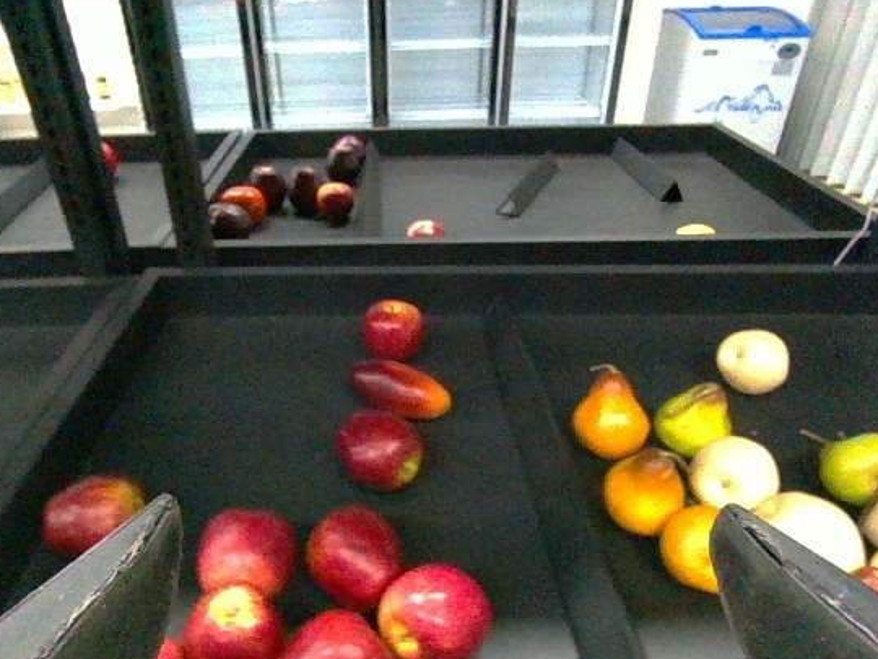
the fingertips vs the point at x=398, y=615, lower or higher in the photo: higher
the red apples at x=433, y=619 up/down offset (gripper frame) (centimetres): down 32.8
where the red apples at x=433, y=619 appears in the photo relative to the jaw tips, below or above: below
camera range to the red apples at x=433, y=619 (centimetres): 48.3
